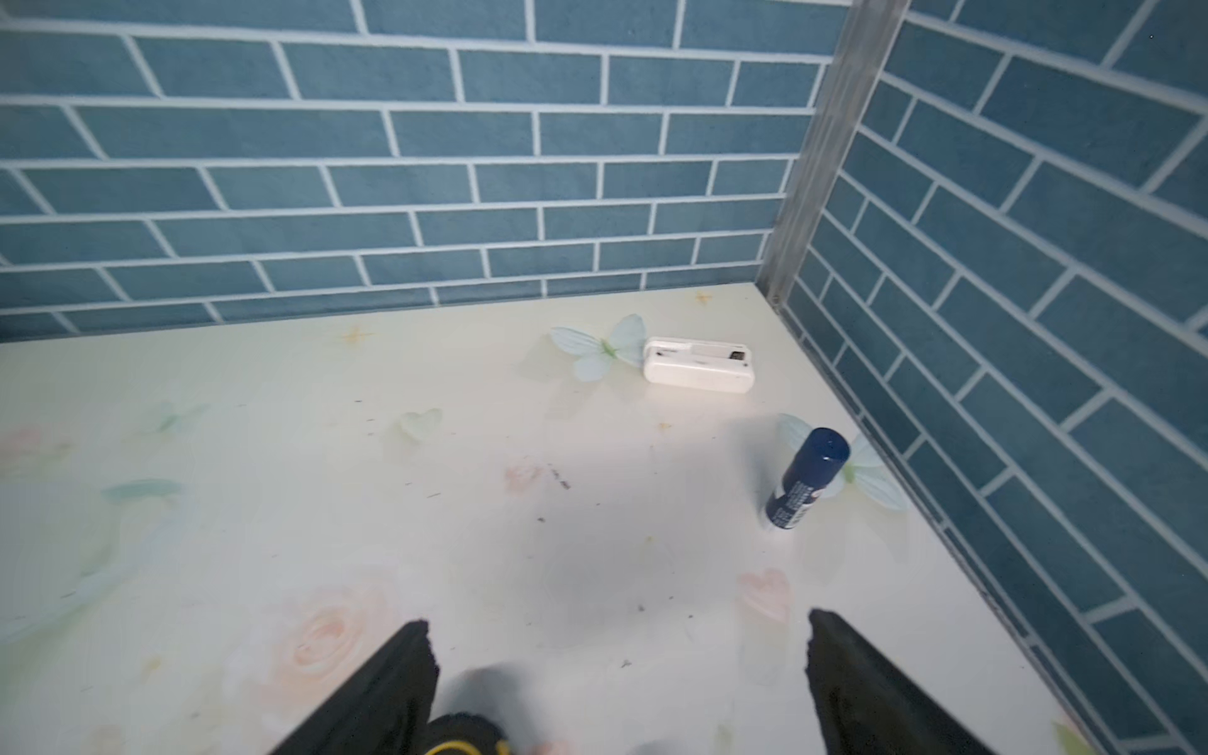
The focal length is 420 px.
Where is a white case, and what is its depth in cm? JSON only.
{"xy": [699, 367], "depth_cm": 40.2}
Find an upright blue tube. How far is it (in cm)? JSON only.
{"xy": [806, 481], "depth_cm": 27.6}
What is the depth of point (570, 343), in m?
0.449
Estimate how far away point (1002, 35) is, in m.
0.315
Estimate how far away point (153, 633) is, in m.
0.252
